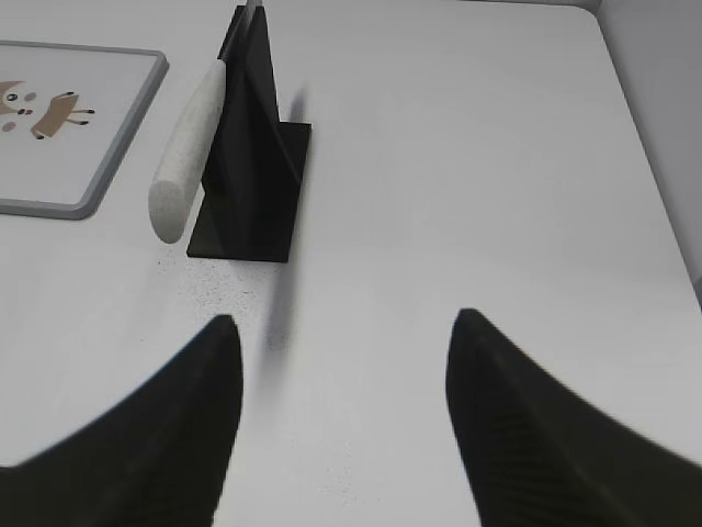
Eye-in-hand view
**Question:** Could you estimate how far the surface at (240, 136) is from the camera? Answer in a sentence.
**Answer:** The depth at the surface at (240, 136) is 36.4 cm.

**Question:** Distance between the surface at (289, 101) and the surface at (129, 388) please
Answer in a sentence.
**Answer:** The estimated distance from the surface at (129, 388) to the surface at (289, 101) is 30.2 cm.

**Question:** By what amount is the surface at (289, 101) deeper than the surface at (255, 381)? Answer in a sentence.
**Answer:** The depth of the surface at (289, 101) minus the depth of the surface at (255, 381) comes out to 17.0 cm.

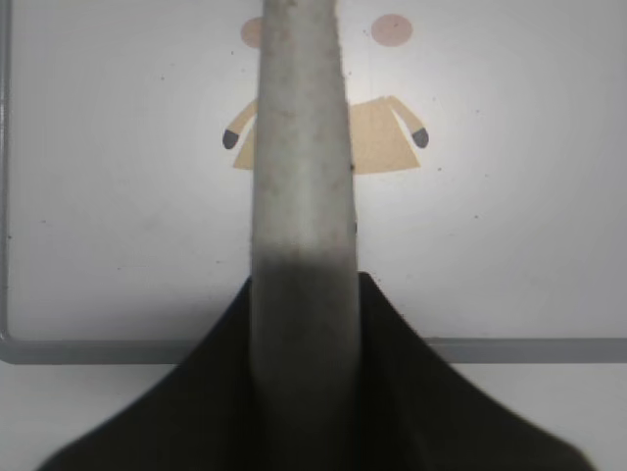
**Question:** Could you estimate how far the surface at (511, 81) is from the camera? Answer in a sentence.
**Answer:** The depth at the surface at (511, 81) is 15.2 cm.

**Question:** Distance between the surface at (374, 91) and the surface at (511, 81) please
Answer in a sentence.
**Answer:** The estimated distance from the surface at (511, 81) to the surface at (374, 91) is 4.3 cm.

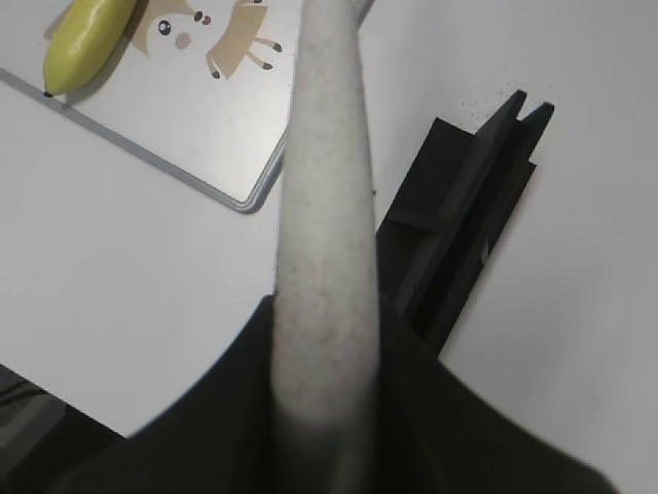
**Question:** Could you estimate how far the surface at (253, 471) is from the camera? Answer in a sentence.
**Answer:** The depth at the surface at (253, 471) is 6.4 cm.

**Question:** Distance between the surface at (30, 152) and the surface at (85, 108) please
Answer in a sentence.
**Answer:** The estimated distance from the surface at (85, 108) to the surface at (30, 152) is 5.8 cm.

